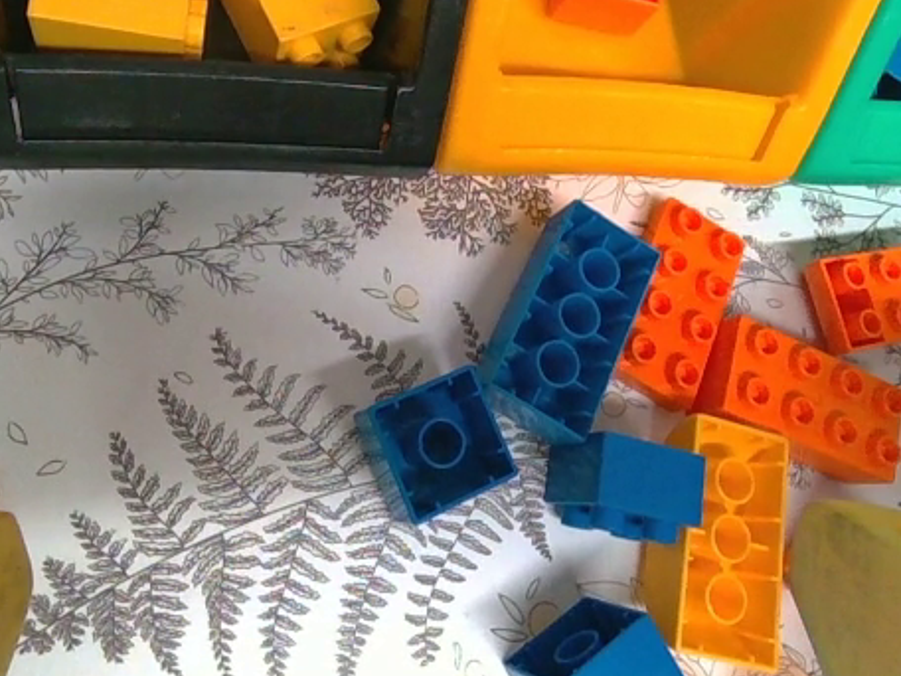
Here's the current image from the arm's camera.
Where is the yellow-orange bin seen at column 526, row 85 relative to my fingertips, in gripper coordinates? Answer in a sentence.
The fingertips will meet the yellow-orange bin seen at column 526, row 85 after a gripper-frame move of 0.033 m to the right, 0.024 m up and 0.137 m forward.

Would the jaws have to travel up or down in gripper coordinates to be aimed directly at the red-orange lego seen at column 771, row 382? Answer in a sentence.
In the gripper's frame, pointing straight at the red-orange lego seen at column 771, row 382 requires the gripper to move down.

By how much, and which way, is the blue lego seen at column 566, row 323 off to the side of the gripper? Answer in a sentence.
The TCP must translate sideways to align with the blue lego seen at column 566, row 323, by 0.048 m to the right.

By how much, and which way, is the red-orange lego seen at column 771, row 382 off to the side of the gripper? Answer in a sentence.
The TCP must translate sideways to align with the red-orange lego seen at column 771, row 382, by 0.113 m to the right.

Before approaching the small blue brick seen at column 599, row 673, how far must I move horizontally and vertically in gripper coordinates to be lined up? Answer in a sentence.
Aligning the claw with the small blue brick seen at column 599, row 673 in gripper coordinates takes 0.048 m to the right and 0.098 m down.

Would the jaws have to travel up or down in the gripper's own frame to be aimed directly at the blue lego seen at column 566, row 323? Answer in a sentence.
To aim directly at the blue lego seen at column 566, row 323, the end effector must shift, in its own frame, down.

